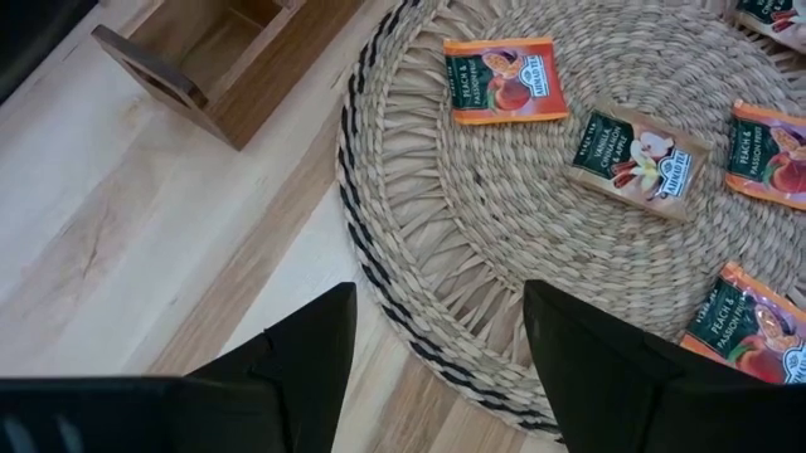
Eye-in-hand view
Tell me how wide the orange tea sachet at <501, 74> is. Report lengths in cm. 7.3 cm.
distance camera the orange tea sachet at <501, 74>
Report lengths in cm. 26.9 cm.
